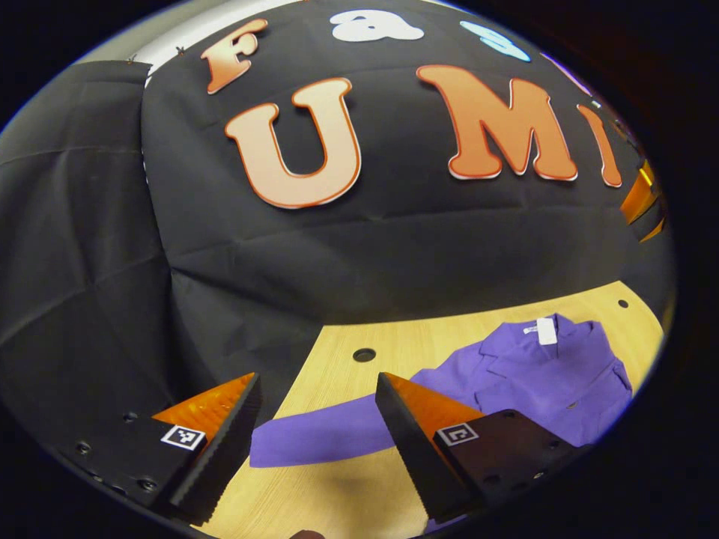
[request] Any idea how far the point at (188, 276) is from the outstretched sleeve at (323, 438)? Measure in metres. Leave out the unit.
[reply] 0.661
[request] Along the viewing direction, how far away is the outstretched sleeve at (323, 438)? Measure in metres. Leave out the unit.
[reply] 0.308
[request] does the camera sit more than 0.4 m from the point at (414, 176)
[reply] Yes
[request] Which has more distance from the camera: the point at (278, 201) or the point at (192, 280)?
[reply] point at (192, 280)
[request] Looking at this photo, what's the depth of the point at (329, 243)? Measure in metres. Leave out the unit.
[reply] 0.579
[request] From the camera, how far is the point at (188, 276)? Measure in metres. Leave out the unit.
[reply] 0.622
[request] Please report the distance between the lens and the point at (373, 379). Measure in metres. Leave out the unit.
[reply] 0.455
[request] Tell me how far it is between the point at (278, 201) and the point at (344, 260). Measure in metres. Leave out the unit.
[reply] 0.235
